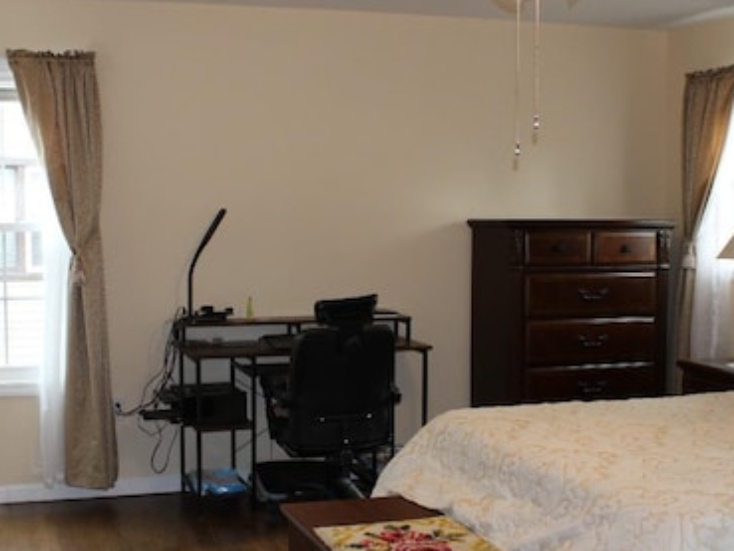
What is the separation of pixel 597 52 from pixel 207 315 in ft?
8.85

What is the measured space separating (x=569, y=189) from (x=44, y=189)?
2.90m

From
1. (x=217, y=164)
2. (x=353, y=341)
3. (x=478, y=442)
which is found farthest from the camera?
(x=217, y=164)

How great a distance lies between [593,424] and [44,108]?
2983 mm

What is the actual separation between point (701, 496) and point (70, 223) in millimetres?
3311

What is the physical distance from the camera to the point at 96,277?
493 cm

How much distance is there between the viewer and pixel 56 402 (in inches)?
195

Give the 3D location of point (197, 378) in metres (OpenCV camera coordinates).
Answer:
(-0.79, 0.48, 4.76)

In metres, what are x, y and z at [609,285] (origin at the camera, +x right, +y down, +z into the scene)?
(1.27, 0.05, 5.41)

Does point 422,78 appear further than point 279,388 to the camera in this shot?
Yes

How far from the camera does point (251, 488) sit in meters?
4.99

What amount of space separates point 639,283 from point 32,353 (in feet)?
10.4

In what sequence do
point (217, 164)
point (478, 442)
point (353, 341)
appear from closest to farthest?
point (478, 442) < point (353, 341) < point (217, 164)

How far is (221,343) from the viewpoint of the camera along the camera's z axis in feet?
16.7

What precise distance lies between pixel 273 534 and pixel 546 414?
1.56 meters

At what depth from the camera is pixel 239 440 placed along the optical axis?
5374 mm

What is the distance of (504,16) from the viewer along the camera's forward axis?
5.58m

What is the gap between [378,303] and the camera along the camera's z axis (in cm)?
557

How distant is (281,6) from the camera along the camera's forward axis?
5.26m

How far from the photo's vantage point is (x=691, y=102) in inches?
224

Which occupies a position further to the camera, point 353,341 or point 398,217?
point 398,217

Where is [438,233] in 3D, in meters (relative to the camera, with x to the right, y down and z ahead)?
(0.39, -0.23, 5.65)
